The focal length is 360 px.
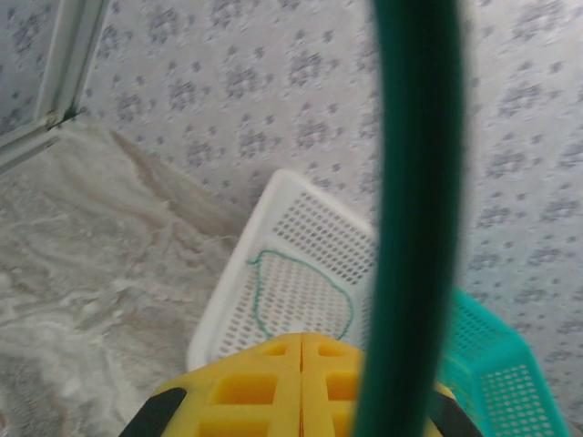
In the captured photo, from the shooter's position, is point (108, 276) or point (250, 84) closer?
point (108, 276)

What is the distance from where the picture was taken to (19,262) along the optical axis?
1.060ft

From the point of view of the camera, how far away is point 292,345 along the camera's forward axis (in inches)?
3.22

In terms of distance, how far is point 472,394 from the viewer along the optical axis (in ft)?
1.948

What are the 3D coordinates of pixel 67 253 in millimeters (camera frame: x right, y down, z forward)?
(-229, 35, 355)

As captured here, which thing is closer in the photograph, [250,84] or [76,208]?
[76,208]

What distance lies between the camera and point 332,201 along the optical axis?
20.83 inches

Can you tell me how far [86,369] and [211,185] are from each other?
12.68 inches

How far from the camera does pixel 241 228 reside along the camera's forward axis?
0.536 metres

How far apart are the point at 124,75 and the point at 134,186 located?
0.156m

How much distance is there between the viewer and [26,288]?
0.313m

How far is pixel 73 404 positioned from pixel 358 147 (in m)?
0.420

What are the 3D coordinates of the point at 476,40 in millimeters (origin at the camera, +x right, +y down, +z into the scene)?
(206, -204, 404)

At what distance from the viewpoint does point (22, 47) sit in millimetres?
394

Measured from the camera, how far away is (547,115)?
43.8 centimetres

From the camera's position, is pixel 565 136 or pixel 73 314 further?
pixel 565 136

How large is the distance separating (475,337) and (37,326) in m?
0.627

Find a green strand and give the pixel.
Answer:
[414, 182]
